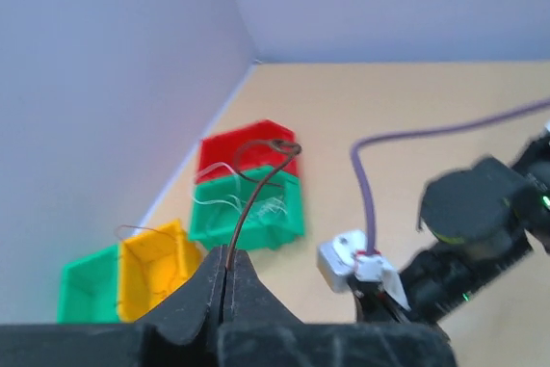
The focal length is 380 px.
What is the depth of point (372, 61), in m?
0.836
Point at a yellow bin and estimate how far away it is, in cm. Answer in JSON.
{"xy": [159, 258], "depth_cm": 70.0}
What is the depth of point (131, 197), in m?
0.766
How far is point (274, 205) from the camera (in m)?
0.670
